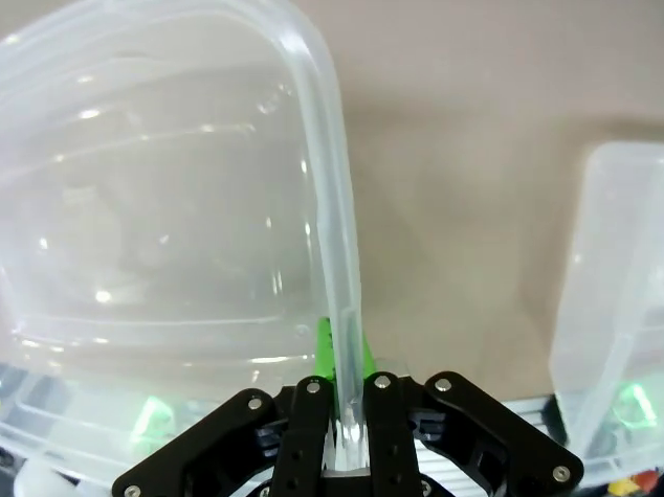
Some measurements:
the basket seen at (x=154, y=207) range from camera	21.8 centimetres
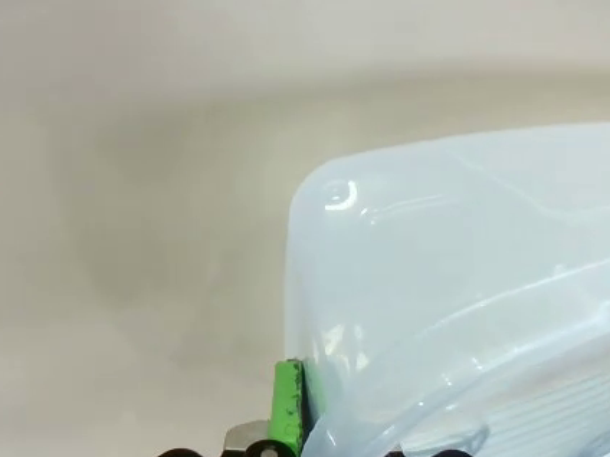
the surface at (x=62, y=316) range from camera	20.4 centimetres
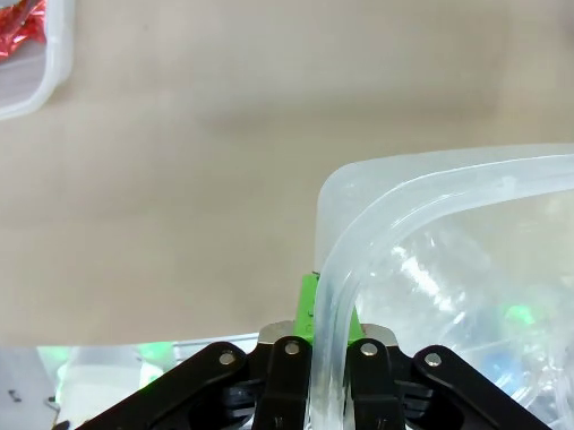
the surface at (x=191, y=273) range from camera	42.6 centimetres
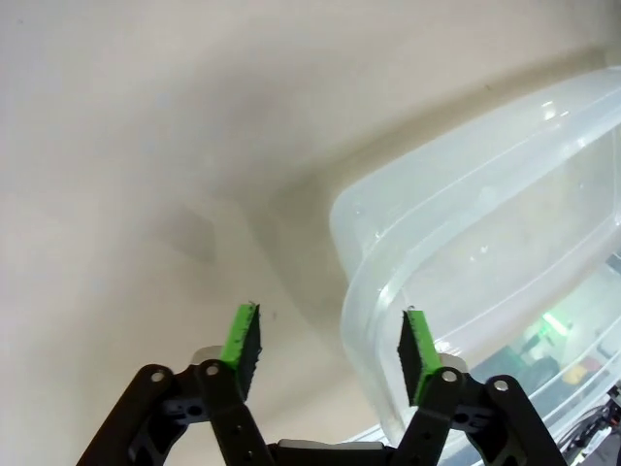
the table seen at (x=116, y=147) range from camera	14.4 centimetres
